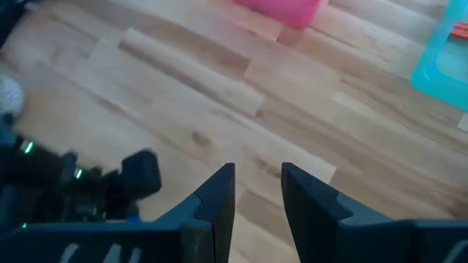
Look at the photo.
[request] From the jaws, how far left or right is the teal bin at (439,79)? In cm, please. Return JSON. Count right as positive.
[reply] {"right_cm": 23.7}
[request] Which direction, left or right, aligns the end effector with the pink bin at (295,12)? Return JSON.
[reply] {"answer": "right"}
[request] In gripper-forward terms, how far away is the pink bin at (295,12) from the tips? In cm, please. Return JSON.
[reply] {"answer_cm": 33.3}
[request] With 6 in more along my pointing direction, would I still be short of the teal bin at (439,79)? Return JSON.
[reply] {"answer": true}
